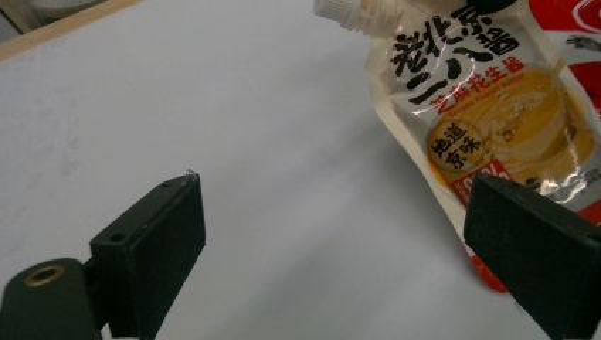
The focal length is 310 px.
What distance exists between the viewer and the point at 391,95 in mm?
151

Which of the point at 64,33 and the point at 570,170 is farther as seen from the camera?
the point at 64,33

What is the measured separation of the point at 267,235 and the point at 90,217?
110mm

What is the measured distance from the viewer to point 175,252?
79mm

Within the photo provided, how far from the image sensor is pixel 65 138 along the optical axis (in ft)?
0.731

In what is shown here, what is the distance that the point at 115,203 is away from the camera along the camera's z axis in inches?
7.35

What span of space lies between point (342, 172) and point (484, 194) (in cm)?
11.1

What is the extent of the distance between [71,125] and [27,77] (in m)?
0.093

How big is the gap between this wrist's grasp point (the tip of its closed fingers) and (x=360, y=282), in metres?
0.061

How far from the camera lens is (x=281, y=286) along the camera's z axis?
0.150 m

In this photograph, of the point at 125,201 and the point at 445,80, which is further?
the point at 125,201

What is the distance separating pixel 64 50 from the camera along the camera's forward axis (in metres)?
0.290

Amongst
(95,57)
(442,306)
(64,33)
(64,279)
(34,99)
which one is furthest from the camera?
(64,33)

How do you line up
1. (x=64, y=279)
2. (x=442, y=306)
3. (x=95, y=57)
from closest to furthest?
(x=64, y=279), (x=442, y=306), (x=95, y=57)

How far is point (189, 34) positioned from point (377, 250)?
256 millimetres

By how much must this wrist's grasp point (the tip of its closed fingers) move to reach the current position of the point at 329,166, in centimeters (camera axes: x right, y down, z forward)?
(0.8, -1.0, 7.4)

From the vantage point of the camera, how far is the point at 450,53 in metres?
0.148

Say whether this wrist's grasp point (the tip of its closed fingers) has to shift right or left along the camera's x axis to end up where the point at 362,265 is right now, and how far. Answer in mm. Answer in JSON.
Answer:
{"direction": "right", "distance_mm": 21}

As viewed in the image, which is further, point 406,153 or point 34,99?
point 34,99

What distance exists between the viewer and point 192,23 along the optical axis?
29.6 cm

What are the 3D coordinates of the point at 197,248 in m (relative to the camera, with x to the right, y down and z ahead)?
(-0.031, 0.024, 0.092)

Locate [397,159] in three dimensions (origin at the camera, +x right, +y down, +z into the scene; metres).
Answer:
(0.058, -0.006, 0.186)

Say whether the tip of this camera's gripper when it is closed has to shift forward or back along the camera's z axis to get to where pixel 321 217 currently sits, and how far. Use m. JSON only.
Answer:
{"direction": "forward", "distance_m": 0.056}

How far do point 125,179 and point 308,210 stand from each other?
121 millimetres

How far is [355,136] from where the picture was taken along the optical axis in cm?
19.9

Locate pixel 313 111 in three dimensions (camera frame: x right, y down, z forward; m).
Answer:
(0.009, -0.041, 0.215)
